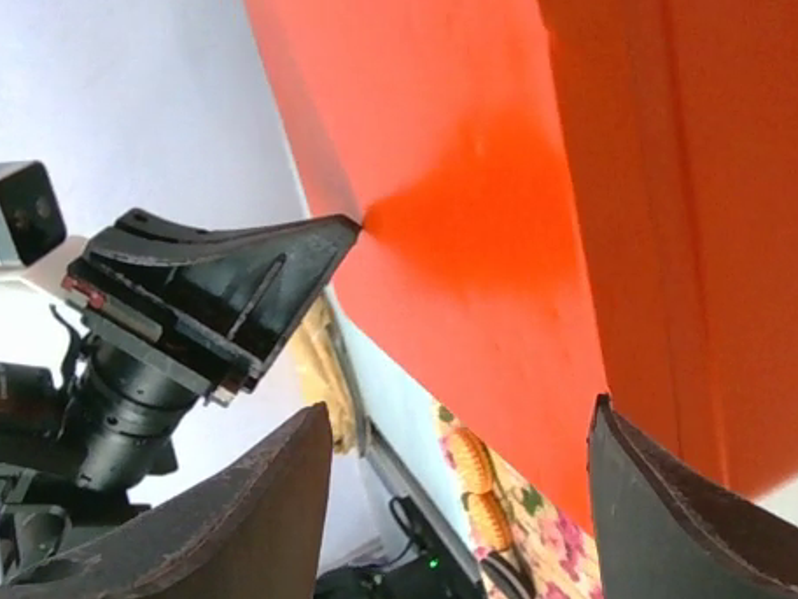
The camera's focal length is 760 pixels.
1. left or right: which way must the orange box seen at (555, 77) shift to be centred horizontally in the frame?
Left.
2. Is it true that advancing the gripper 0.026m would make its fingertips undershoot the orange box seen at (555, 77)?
Yes.
